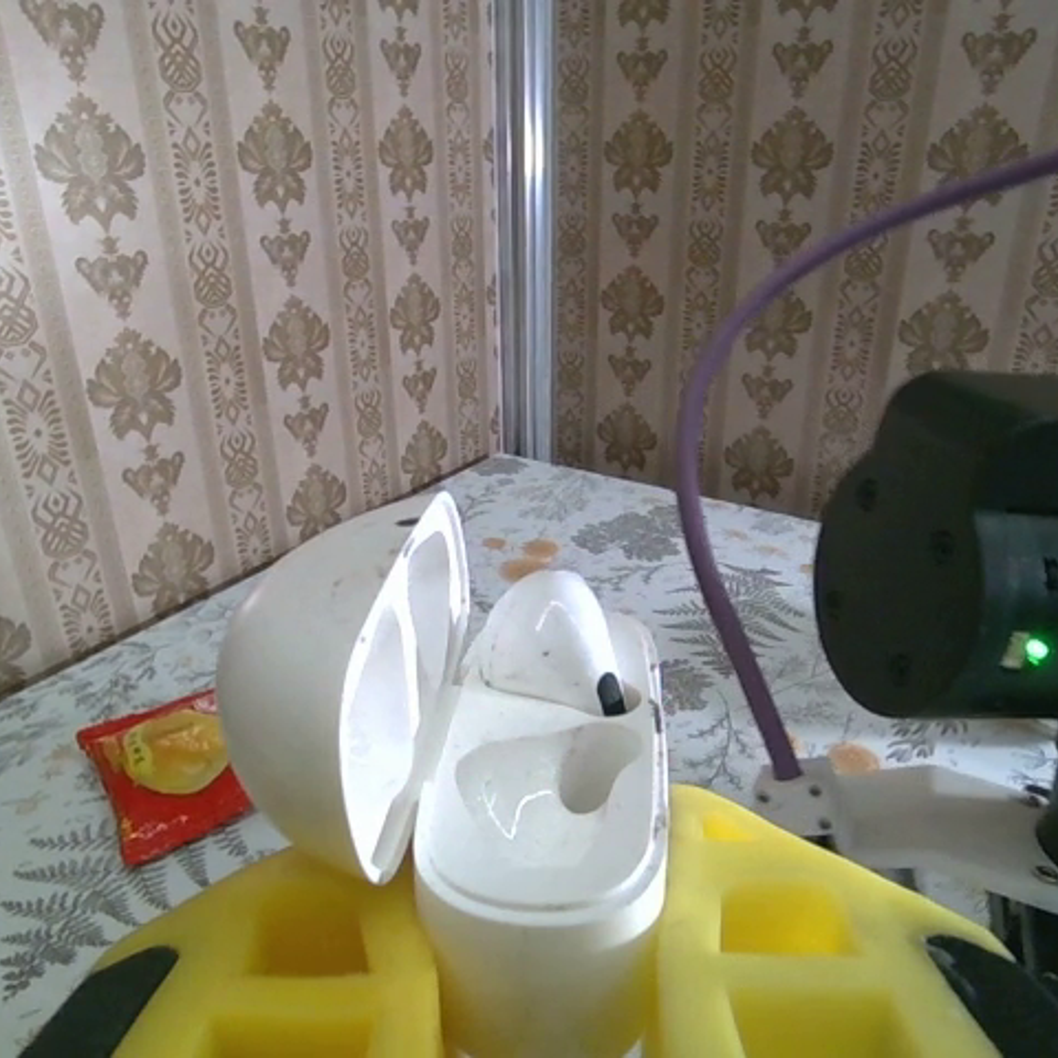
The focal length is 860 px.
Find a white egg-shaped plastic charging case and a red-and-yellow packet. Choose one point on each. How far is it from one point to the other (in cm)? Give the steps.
White egg-shaped plastic charging case: at (378, 732), depth ≈ 6.7 cm
Red-and-yellow packet: at (170, 783), depth ≈ 42.1 cm
Difference across the image ≈ 20.0 cm
Depth difference = 42.1 − 6.7 = 35.4 cm
Total distance = √(difference across the image² + depth difference²) = √(20.0² + 35.4²) = 40.7 cm
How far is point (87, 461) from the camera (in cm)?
54.4
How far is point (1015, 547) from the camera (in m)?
0.15
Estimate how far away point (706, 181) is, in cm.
75.2
